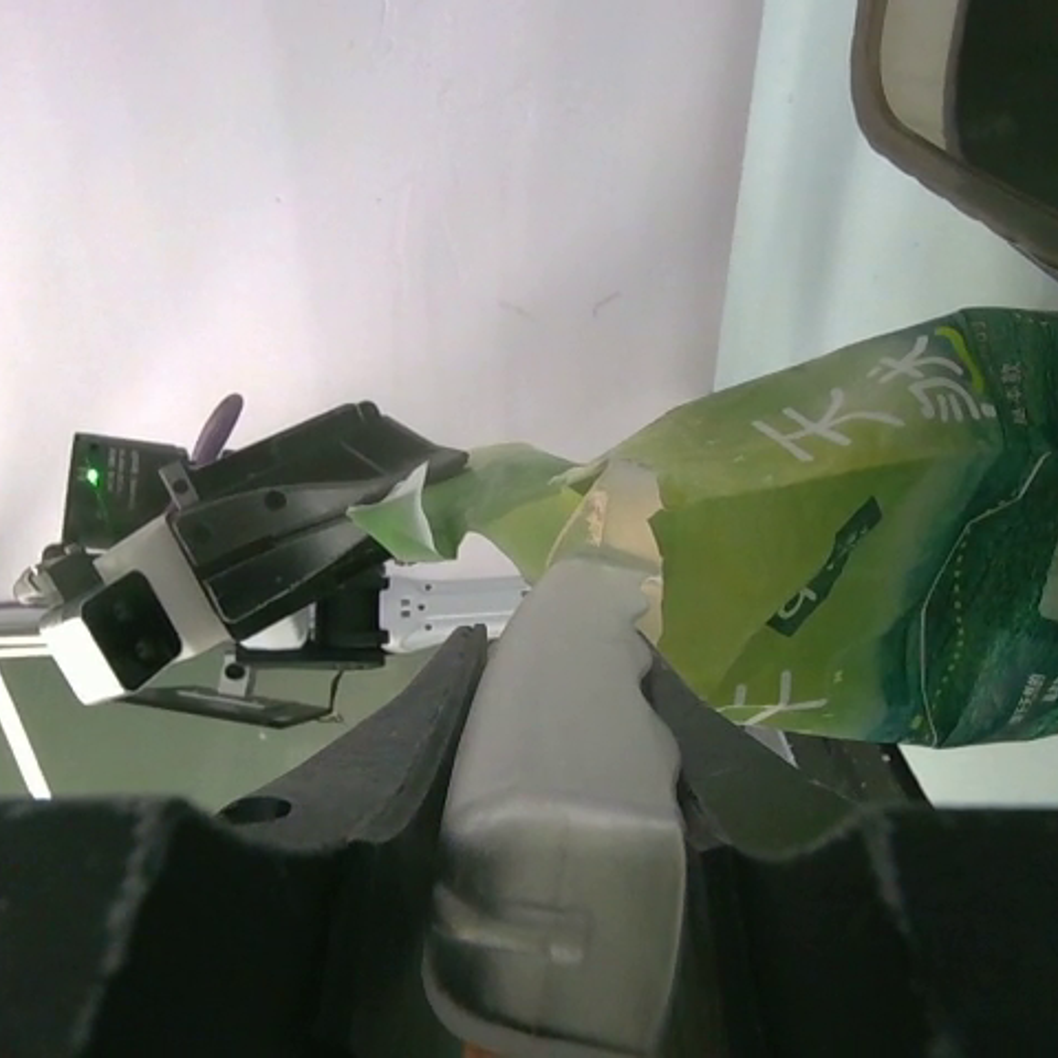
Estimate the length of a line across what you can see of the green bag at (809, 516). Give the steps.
Real size ≈ 11.1 cm
Opposite edges: (786, 371), (845, 737)
Size in pixels = √((845 - 786)² + (737 - 371)²) = 371 px
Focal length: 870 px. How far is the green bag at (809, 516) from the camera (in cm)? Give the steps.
Depth = focal length · real size / size in pixels = 870 · 11.1 / 371 = 26.0 cm
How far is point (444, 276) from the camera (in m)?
0.897
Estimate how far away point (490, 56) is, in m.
0.787
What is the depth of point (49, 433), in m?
0.947
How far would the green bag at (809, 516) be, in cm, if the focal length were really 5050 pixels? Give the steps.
Depth = focal length · real size / size in pixels = 5050 · 11.1 / 371 = 151.1 cm
